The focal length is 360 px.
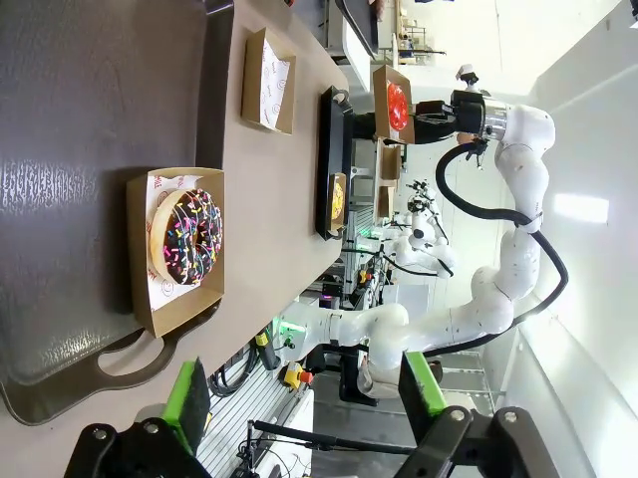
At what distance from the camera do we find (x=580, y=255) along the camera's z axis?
8.201 feet

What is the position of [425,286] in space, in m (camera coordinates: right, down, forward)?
(0.914, 0.327, 2.839)

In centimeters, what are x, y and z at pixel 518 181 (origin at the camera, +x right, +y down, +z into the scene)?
(41.7, -13.0, 64.4)

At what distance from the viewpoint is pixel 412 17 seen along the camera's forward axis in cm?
385.1

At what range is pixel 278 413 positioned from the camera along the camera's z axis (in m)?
1.168

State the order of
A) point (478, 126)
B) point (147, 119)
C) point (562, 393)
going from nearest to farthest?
1. point (147, 119)
2. point (478, 126)
3. point (562, 393)

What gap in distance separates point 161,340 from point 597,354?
9.872 feet

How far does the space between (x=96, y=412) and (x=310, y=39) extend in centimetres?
81.6

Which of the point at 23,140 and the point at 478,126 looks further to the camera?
the point at 478,126

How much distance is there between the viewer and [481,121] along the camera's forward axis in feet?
2.063

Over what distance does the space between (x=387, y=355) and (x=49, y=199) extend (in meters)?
0.949

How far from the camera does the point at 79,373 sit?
231 mm

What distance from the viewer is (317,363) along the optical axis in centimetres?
260.6

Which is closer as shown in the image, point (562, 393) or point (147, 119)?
point (147, 119)

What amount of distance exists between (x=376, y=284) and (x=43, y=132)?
2.942 meters

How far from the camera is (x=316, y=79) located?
2.663 feet

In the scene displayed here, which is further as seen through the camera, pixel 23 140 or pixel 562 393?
pixel 562 393

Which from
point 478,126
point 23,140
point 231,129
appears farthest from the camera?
point 478,126

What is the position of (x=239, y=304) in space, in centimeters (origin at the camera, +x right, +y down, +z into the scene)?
(-11.0, 8.8, 53.3)

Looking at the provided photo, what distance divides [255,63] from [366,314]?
819 millimetres

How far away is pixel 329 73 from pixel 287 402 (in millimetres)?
1123

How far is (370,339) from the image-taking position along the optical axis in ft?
3.429

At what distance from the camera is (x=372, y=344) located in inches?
40.50
